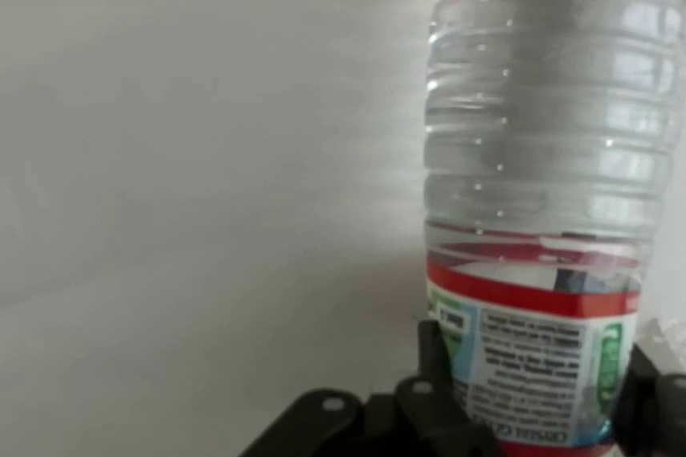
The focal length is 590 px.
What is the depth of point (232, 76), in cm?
18.3
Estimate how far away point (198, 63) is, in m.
0.182
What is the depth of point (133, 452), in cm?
22.0
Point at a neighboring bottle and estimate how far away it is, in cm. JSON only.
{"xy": [558, 73], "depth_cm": 11.9}
